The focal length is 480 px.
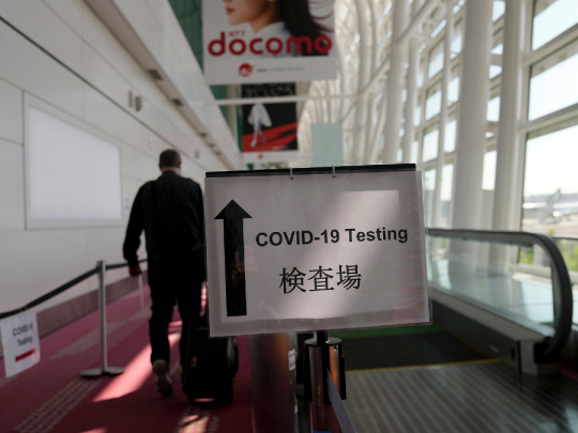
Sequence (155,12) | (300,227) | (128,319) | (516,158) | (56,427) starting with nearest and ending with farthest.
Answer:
(300,227) → (56,427) → (128,319) → (516,158) → (155,12)

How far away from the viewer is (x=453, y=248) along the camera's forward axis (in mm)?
5883

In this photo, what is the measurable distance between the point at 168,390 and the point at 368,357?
1.88 meters

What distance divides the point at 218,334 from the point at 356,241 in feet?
1.68

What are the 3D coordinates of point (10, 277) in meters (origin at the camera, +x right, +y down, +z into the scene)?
(-2.79, 0.61, 4.87)

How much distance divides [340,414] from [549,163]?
766cm

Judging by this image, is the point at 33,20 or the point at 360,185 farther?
the point at 33,20

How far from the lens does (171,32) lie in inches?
462

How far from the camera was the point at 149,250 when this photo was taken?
12.1 feet

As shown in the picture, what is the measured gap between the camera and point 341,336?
5336 mm

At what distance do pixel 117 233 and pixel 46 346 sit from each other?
343 centimetres

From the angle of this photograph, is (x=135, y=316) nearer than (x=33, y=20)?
No

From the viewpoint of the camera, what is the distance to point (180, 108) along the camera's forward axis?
1377 centimetres

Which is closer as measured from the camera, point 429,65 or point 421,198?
point 421,198

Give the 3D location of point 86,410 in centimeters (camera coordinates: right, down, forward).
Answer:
(-136, 130, 326)

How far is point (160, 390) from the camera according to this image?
3427 mm

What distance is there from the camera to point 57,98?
599cm

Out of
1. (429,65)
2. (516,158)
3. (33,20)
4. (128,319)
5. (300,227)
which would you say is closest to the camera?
(300,227)

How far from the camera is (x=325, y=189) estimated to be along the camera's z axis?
1.54m

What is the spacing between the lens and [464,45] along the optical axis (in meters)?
8.18

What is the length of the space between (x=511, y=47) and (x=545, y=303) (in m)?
5.46

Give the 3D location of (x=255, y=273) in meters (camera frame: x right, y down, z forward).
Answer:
(-0.10, 0.17, 1.48)

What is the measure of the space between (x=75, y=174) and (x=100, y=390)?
148 inches
